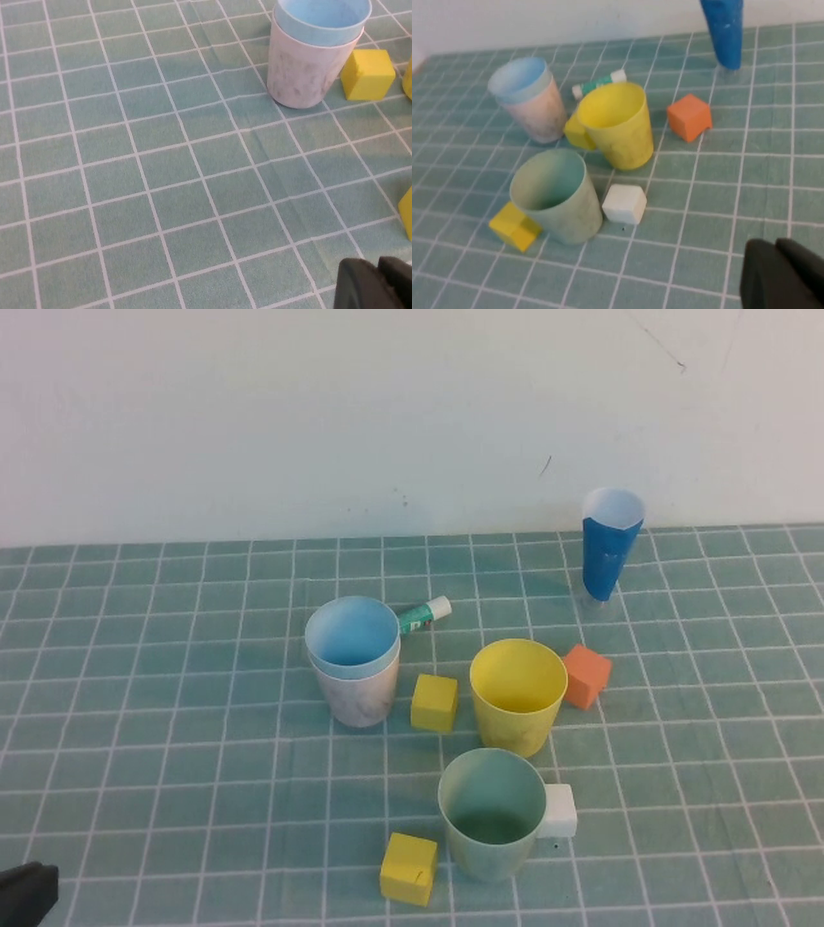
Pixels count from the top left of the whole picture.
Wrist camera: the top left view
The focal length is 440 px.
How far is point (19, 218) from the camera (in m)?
0.346
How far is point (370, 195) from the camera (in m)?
0.377
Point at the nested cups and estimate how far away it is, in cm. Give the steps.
Position in the image: (309, 50)
Edges: (269, 51), (349, 55)
Size in pixels = sqrt((349 - 269)^2 + (55 - 51)^2) = 80 px
Real size ≈ 6.7 cm
Depth = focal length * real size / size in pixels = 440 * 6.7 / 80 = 36.9 cm
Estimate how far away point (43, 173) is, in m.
0.370
